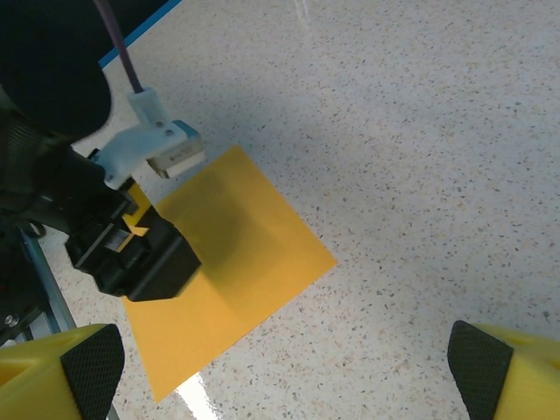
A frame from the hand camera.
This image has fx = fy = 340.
### Relative to my fingertips, how far to the side is the paper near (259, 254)?
a: 2 cm to the right
b: 2 cm to the left
b

